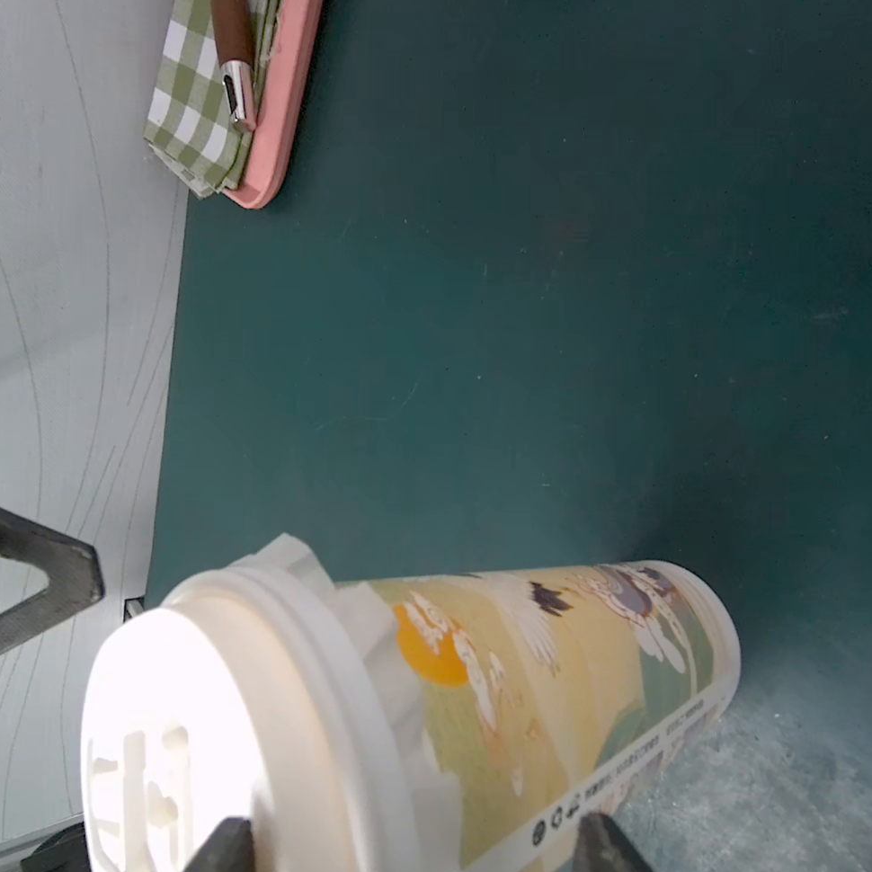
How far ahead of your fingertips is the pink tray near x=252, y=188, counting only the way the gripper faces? 40.5 cm
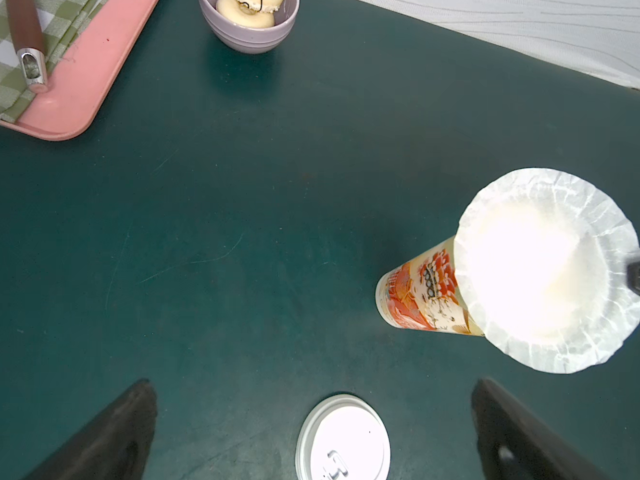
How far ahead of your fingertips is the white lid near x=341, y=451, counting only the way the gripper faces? 11.2 cm
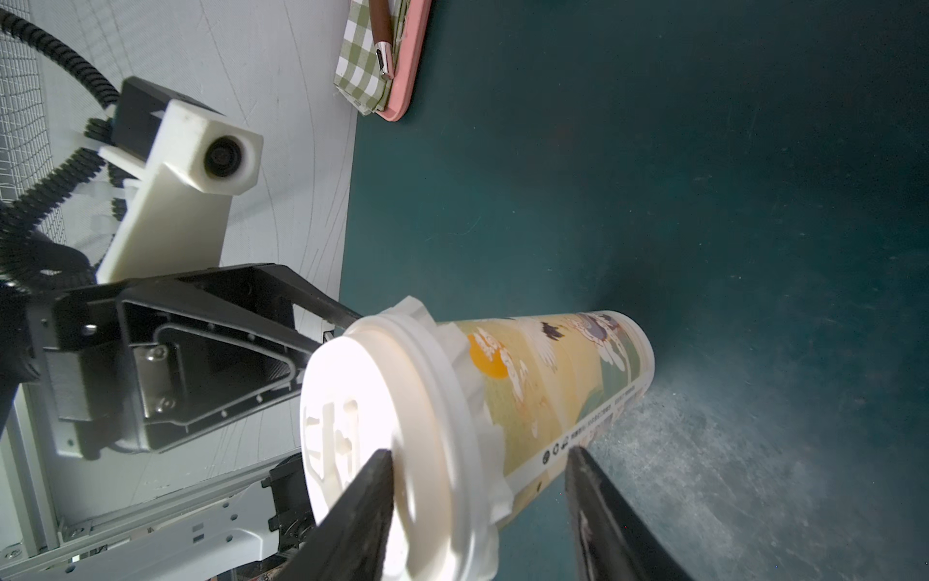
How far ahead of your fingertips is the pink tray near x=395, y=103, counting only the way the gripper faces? 40.4 cm
